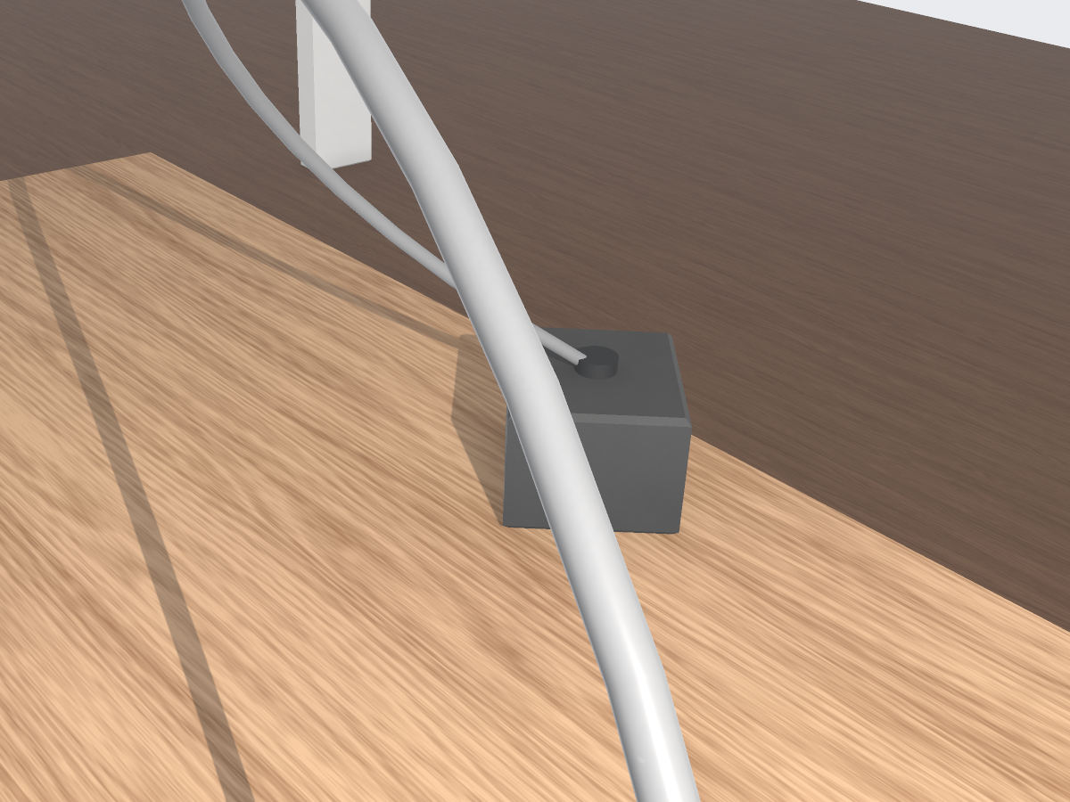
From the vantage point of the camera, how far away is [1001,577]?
5.638 feet

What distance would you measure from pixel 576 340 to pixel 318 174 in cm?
12.6

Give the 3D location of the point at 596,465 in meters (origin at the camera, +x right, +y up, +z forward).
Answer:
(0.019, -0.020, 0.410)

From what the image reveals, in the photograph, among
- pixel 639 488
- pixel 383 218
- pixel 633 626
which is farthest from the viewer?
pixel 639 488

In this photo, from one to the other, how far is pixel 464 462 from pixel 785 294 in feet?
6.935

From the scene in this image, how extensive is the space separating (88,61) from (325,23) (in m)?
3.881

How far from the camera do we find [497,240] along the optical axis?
8.753ft

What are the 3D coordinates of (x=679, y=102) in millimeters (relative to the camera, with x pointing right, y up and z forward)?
(397, 819, 3639)

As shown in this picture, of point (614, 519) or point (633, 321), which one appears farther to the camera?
point (633, 321)

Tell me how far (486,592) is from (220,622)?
7.7 centimetres

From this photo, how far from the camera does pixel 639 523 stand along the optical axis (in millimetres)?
420

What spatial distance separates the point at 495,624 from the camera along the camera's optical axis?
37.9 centimetres

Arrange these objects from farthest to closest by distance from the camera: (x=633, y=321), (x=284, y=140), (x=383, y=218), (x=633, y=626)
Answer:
(x=633, y=321) → (x=383, y=218) → (x=284, y=140) → (x=633, y=626)

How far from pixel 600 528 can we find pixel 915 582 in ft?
1.091

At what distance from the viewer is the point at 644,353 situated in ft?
1.452

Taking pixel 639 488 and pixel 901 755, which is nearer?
pixel 901 755

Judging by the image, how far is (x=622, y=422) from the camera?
403mm

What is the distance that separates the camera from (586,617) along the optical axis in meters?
0.097

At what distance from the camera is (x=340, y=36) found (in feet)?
0.404

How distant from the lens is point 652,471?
411mm

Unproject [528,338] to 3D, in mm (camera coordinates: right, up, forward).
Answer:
(-1, 5, 104)

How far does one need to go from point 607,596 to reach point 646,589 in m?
0.306
